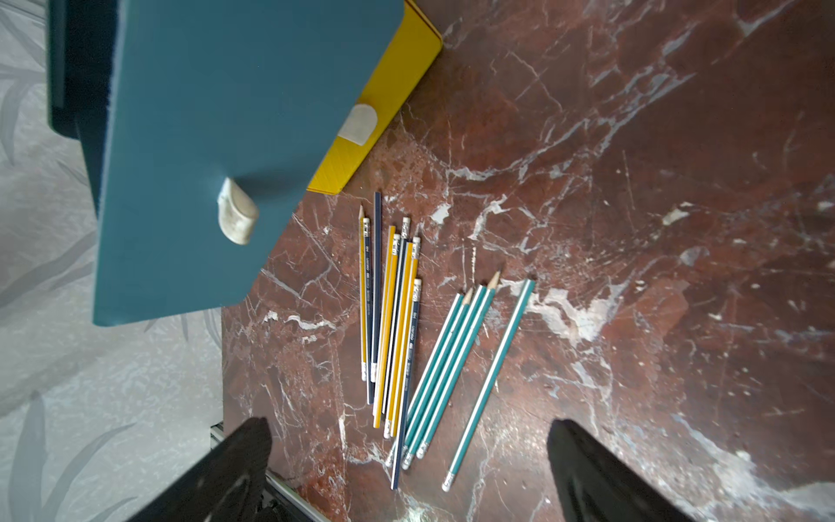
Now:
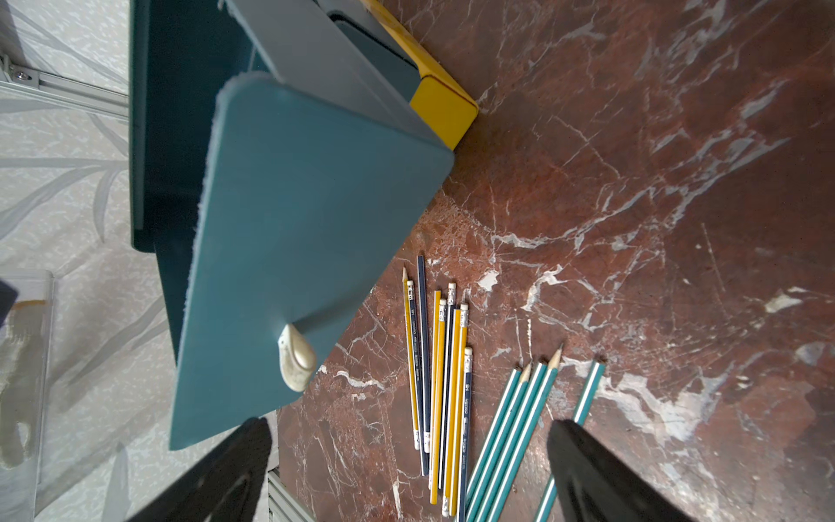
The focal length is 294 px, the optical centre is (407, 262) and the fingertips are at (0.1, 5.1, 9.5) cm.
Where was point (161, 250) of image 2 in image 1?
[85, 136]
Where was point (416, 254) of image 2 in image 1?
[374, 192]
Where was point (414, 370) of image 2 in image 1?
[365, 305]
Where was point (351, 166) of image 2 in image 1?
out of view
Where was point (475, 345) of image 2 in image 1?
[424, 276]
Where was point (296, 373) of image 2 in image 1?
[236, 220]
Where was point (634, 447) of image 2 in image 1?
[552, 352]
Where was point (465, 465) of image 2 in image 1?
[407, 388]
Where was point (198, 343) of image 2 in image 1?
[124, 185]
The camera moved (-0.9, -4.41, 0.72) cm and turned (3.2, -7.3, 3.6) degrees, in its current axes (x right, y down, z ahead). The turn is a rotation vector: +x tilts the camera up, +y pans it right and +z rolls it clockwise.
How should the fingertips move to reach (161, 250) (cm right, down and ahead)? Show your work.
In image 1: (85, 136)
Lens distortion: small, but non-square pixels can throw off triangulation
Depth ≈ 20.8 cm
Right of the camera = (x - centre x) * depth / focal length = (161 - 407) * 20.8 / 294 = -17.4 cm
Down from the camera = (y - centre y) * depth / focal length = (250 - 262) * 20.8 / 294 = -0.8 cm
Offset = (right, down, depth) - fingertips = (-17.4, -0.8, 20.8) - (0.1, 5.1, 9.5) = (-17.5, -5.9, 11.3) cm
If I closed now, would that point be between the fingertips? no
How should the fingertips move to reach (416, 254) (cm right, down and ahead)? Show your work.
In image 1: (374, 192)
Lens distortion: small, but non-square pixels can throw off triangulation
Depth ≈ 32.0 cm
Right of the camera = (x - centre x) * depth / focal length = (416 - 407) * 32.0 / 294 = 1.0 cm
Down from the camera = (y - centre y) * depth / focal length = (254 - 262) * 32.0 / 294 = -0.9 cm
Offset = (right, down, depth) - fingertips = (1.0, -0.9, 32.0) - (0.1, 5.1, 9.5) = (0.9, -6.0, 22.5) cm
If I closed now, would that point be between the fingertips? no
